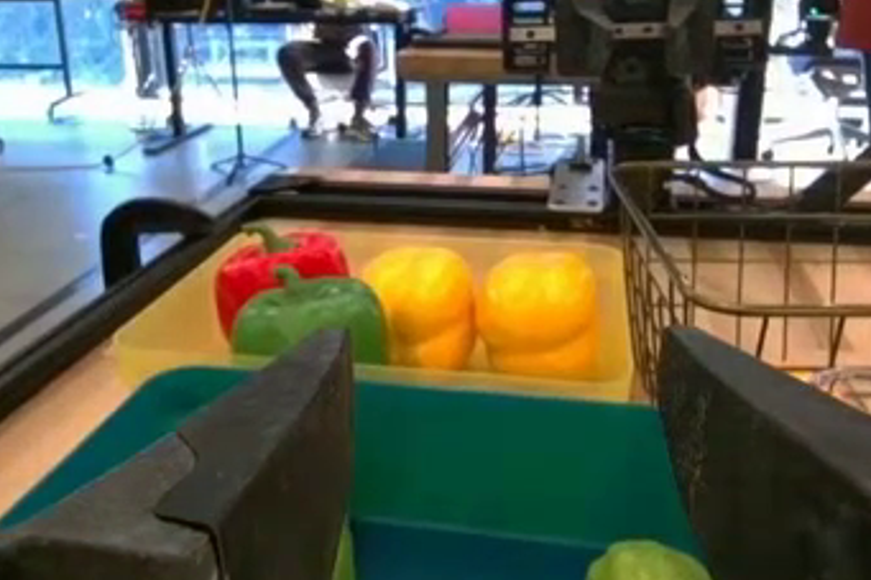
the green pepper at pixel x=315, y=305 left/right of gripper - Left
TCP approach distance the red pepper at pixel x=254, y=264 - 14 inches
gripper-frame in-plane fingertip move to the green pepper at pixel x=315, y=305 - 3 inches left / 5 inches down
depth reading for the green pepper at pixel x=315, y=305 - 16 inches
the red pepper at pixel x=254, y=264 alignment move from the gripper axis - 5 inches left / 5 inches down
